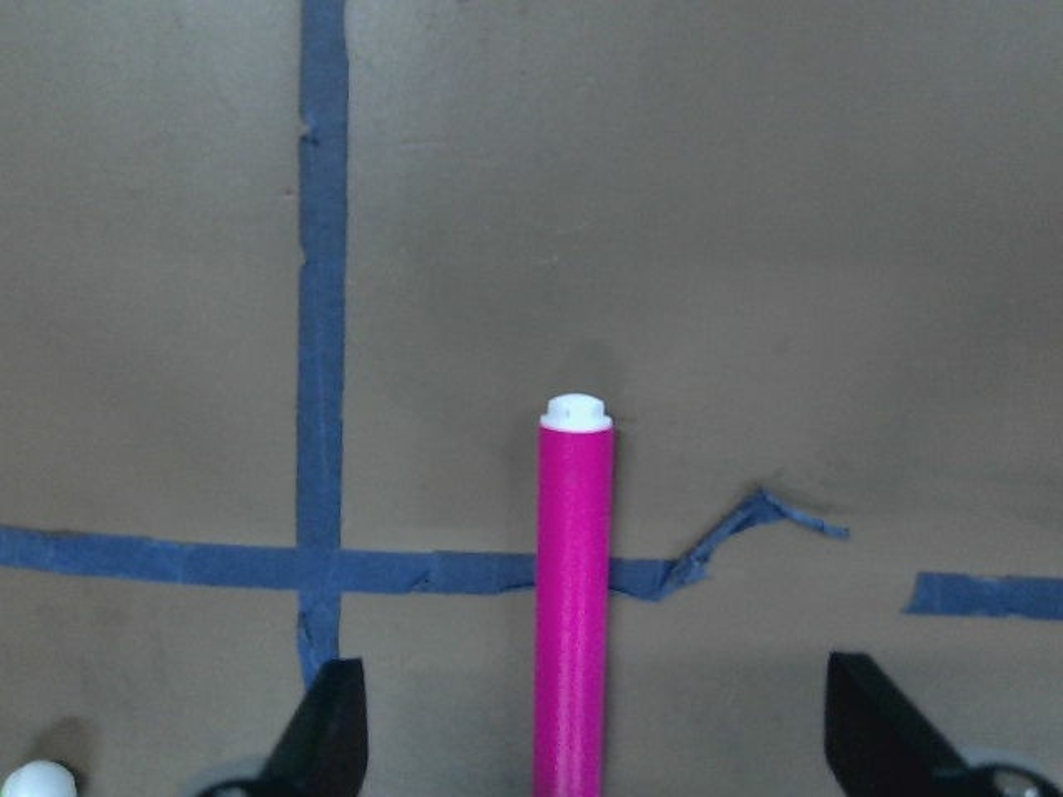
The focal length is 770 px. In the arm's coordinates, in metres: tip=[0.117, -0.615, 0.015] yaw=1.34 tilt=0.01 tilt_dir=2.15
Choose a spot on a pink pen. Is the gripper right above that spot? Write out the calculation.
Pink pen: at (573, 427)
Going straight down, the gripper lands at: (589, 664)
Error right in the picture ≈ -0.003 m
Error up in the picture ≈ 0.053 m
Picture right, in the arm's axes = (cos(yaw), sin(yaw)) = (cos(1.34), sin(1.34)) = (0.229, 0.973)
Picture up, in the arm's axes = (-sin(yaw), cos(yaw)) = (-0.973, 0.229)
Move = error right × picture right + error up × picture up = -0.003 × (0.229, 0.973) + 0.053 × (-0.973, 0.229) = (-0.052, 0.009) m
Target = tip + move = (0.117, -0.615) + (-0.052, 0.009) = (0.065, -0.606) m
Distance to move = √((-0.052)² + 0.009²) = 0.053 m
Lined up (within 0.02 m)? 0.053 ≥ 0.02, so no
